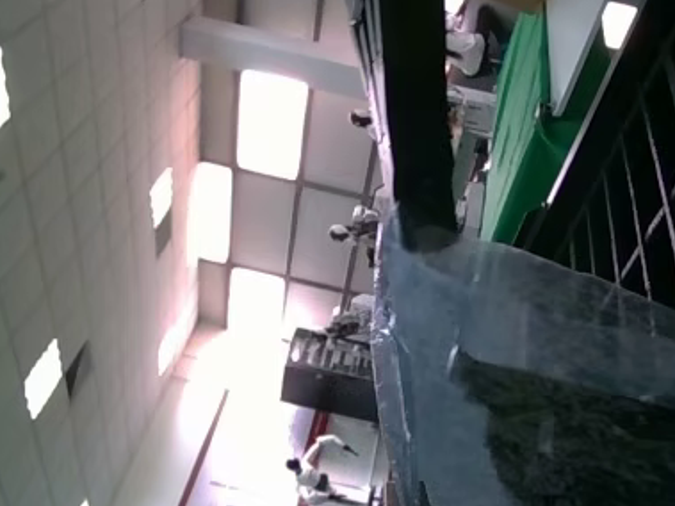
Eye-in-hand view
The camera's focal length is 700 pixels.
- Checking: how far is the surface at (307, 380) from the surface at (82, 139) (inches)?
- 182.0 in
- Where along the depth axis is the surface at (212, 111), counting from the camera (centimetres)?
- 884.7 cm
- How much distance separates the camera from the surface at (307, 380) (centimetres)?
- 940.8 cm
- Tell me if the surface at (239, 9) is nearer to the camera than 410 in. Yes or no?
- yes
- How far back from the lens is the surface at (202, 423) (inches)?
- 374.1 in
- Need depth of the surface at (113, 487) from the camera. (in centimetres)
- 857.4 cm
